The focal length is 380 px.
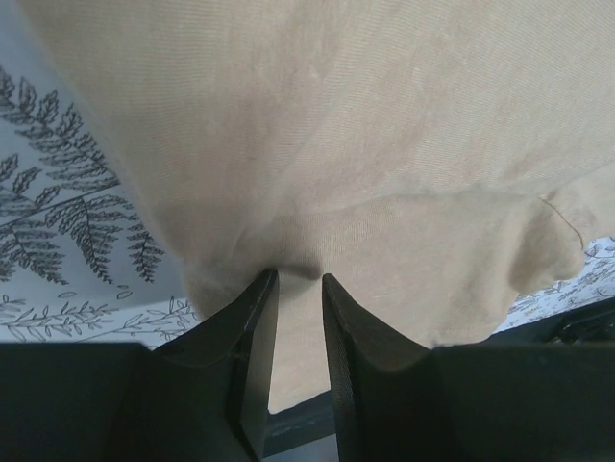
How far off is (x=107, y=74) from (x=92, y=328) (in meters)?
0.095

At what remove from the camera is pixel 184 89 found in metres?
0.086

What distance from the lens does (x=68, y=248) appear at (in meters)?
0.108

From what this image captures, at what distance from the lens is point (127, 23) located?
74 millimetres

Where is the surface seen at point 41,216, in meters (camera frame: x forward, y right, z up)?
(0.098, -0.068, 0.005)

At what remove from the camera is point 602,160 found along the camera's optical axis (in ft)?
0.515

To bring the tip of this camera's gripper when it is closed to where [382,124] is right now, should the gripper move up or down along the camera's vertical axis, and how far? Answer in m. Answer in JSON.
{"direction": "up", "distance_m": 0.051}

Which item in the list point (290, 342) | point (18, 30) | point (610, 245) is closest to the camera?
point (18, 30)

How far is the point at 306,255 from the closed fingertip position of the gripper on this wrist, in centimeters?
1.3

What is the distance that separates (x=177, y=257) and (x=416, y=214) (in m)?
0.092

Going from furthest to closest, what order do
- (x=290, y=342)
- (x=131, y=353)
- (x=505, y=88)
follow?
(x=290, y=342), (x=505, y=88), (x=131, y=353)

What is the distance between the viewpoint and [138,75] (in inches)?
3.18

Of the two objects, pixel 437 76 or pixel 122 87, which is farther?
pixel 437 76

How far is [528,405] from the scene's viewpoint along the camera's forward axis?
0.030 metres

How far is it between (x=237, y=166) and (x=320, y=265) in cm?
6.0

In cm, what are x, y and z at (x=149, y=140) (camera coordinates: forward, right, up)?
(9.2, -3.7, 2.3)

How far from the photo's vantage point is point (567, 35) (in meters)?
0.114

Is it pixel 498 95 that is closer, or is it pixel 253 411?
pixel 253 411

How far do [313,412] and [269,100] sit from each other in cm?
25.6

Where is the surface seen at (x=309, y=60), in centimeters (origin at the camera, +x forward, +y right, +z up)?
(9.1, 0.2, 4.2)

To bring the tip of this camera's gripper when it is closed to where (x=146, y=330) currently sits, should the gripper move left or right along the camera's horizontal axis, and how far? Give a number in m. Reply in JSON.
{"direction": "left", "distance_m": 0.059}

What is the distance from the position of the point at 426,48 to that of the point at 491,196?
81 mm

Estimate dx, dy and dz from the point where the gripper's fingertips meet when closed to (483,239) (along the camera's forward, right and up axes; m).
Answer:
(0.032, 0.090, 0.016)

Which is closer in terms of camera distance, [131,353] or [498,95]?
[131,353]

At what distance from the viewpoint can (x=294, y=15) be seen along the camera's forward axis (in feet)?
0.273

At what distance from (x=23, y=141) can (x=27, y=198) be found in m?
0.017

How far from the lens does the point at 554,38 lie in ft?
0.370
